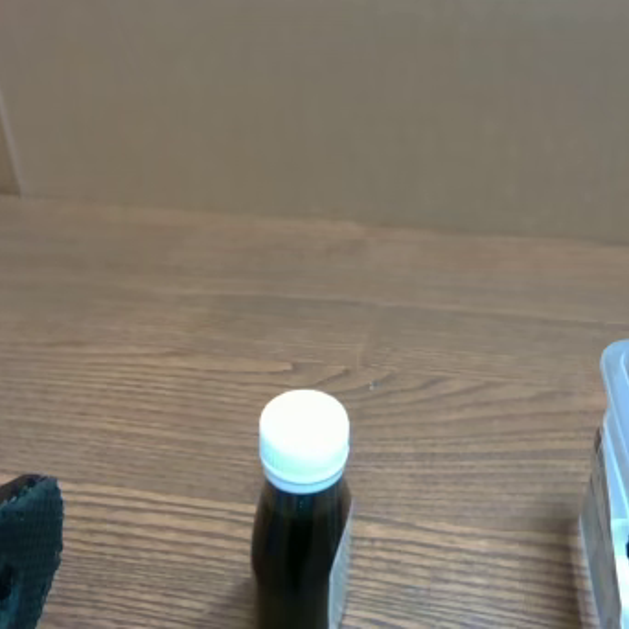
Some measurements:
The approach depth from the fingertips to the dark bottle is about 6.8 cm.
Seen from the wrist camera, the dark bottle is offset from the fingertips by 1.3 cm to the left.
In this image, the white ribbed cap at (302,418) sits on the gripper's left.
Looking down the gripper's axis, the fingertips are behind the white ribbed cap at (302,418) by 8.7 cm.
